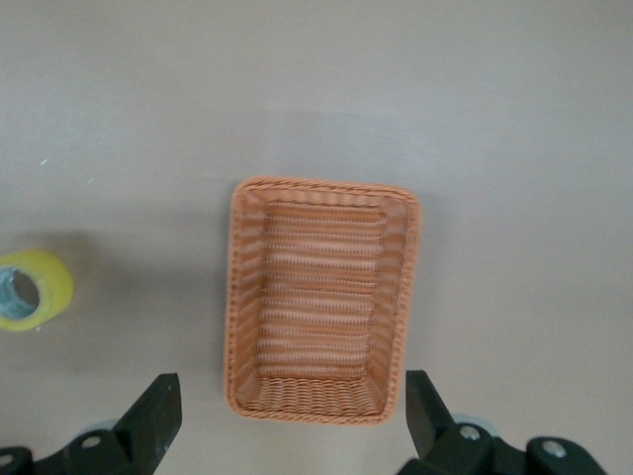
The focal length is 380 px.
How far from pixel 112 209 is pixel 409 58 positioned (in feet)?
1.53

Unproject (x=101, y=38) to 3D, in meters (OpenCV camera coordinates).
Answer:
(-0.292, -0.270, 0.509)

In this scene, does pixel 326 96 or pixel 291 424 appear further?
pixel 291 424

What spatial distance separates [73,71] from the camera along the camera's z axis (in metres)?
0.52

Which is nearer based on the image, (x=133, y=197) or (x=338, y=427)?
(x=133, y=197)

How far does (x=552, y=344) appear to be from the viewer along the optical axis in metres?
0.58

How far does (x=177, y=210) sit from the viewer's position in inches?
21.48

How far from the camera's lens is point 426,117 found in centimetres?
52.4

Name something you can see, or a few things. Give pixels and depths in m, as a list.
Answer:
- tape (34, 286): 0.548 m
- basket (325, 186): 0.497 m

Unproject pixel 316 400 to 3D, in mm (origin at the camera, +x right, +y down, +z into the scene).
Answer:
(-3, 237, 561)

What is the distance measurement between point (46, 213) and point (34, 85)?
0.17 metres

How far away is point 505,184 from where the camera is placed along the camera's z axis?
539 mm

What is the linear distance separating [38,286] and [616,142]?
82.7cm

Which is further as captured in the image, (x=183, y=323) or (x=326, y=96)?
(x=183, y=323)

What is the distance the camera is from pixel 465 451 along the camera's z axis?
9.6 cm

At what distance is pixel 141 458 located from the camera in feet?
0.38

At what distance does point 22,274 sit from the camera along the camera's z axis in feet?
1.79

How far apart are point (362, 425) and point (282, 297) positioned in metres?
0.21
